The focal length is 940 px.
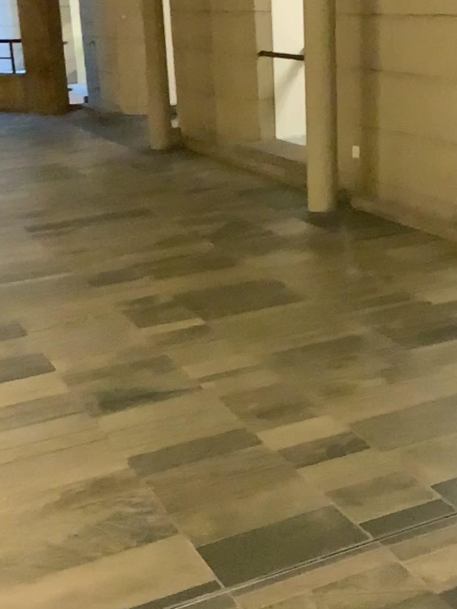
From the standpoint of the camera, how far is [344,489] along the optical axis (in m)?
2.91

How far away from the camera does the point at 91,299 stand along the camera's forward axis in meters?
4.80

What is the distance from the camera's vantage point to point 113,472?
3.10m

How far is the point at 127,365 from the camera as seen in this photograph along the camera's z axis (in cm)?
396

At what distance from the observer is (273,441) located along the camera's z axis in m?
3.25

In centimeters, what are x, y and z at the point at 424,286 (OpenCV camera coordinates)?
(100, -9, 475)

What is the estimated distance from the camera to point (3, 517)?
2861mm

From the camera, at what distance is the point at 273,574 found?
2514 mm

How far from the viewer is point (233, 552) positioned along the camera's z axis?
2629 mm

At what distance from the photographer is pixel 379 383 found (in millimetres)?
3662
